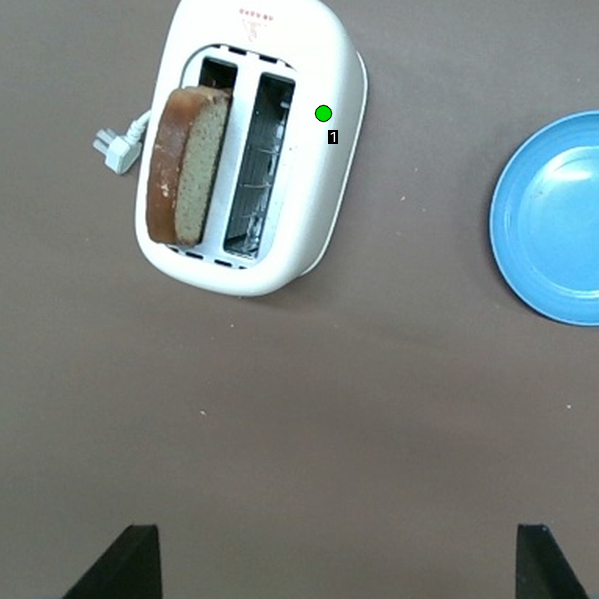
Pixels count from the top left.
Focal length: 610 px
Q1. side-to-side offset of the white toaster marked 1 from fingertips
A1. About 29 millimeters left, I think.

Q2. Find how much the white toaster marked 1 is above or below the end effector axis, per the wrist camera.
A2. Target offset 175 millimeters up.

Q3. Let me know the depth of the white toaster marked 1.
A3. Its depth is about 420 millimeters.

